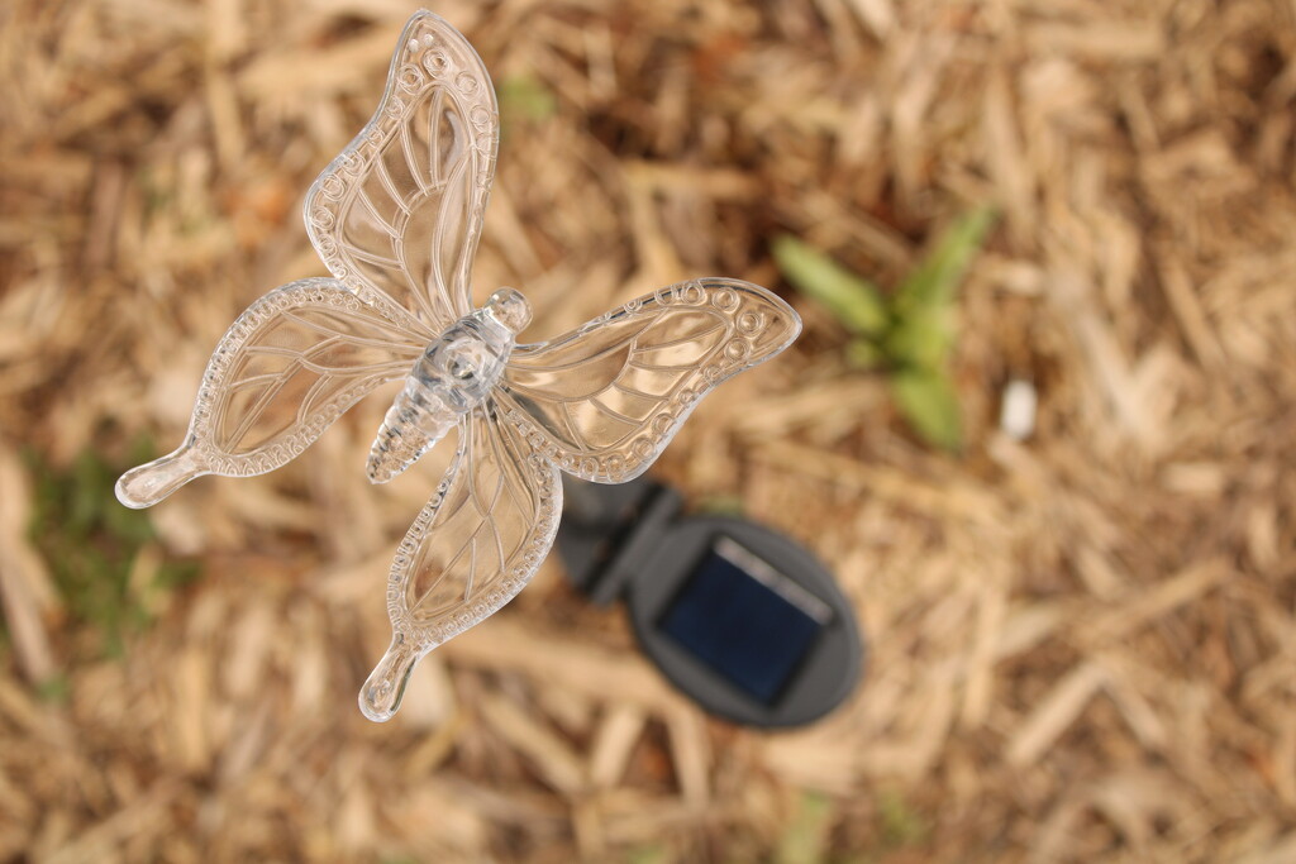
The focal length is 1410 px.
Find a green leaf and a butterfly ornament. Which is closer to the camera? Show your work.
Green leaf: at (832, 286), depth ≈ 37.5 cm
Butterfly ornament: at (453, 359), depth ≈ 22.0 cm
Comparison: 22.0 < 37.5
Answer: butterfly ornament
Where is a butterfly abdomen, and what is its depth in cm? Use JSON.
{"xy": [446, 385], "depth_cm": 22.1}
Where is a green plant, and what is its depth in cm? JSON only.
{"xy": [901, 321], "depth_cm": 37.4}
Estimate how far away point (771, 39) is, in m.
0.385
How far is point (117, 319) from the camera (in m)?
0.382
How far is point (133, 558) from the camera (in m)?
0.381
